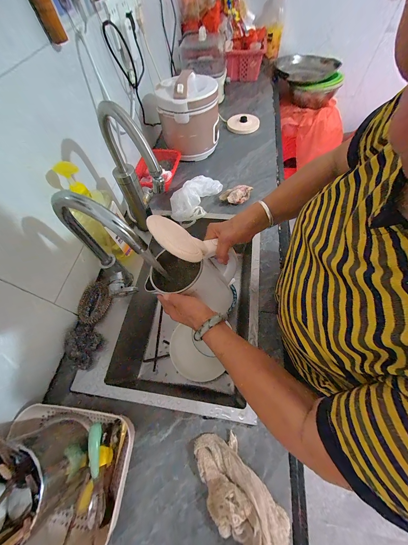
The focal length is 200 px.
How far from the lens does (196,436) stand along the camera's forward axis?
0.409m

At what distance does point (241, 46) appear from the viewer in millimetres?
1030

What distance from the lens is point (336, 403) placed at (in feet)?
0.664

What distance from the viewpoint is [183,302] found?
0.347 m

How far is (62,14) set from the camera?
0.397 m

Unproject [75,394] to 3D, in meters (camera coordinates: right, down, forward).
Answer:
(-0.294, 0.280, 0.452)

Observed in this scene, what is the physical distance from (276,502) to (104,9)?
113.1cm

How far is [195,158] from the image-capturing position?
2.762 ft

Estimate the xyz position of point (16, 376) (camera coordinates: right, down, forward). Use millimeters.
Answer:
(-363, 200, 381)

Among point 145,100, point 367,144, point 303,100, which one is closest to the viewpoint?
point 367,144

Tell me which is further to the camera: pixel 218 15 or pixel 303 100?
pixel 303 100

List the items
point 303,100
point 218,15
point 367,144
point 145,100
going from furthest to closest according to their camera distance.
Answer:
1. point 303,100
2. point 218,15
3. point 145,100
4. point 367,144

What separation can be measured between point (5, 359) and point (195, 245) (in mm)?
407

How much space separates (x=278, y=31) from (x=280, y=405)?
1.592 meters

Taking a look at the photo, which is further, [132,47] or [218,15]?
[218,15]

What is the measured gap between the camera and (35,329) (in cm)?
41.1

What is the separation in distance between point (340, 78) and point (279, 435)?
1.607 m

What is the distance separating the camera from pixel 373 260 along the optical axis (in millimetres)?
186

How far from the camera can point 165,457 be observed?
1.303ft

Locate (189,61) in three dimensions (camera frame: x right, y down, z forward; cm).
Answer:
(-7.3, -107.3, 100.3)

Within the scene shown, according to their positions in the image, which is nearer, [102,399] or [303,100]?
[102,399]

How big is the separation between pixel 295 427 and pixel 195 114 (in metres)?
0.877

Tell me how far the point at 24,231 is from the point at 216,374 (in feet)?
1.886
